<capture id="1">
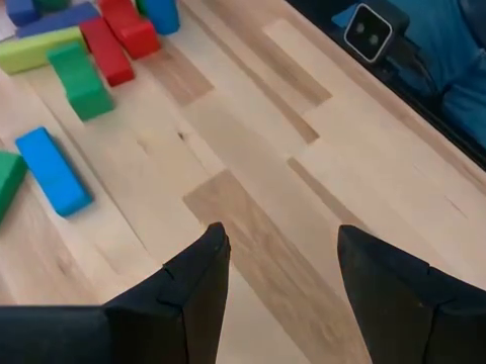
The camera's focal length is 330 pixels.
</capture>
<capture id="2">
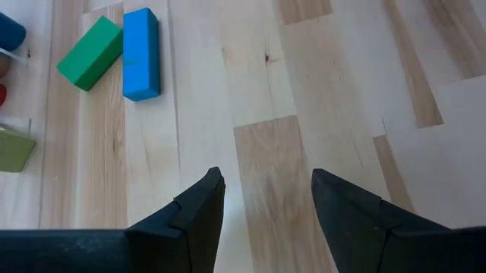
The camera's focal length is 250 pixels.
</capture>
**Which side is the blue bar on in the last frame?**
left

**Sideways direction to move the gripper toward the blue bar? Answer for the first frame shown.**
left

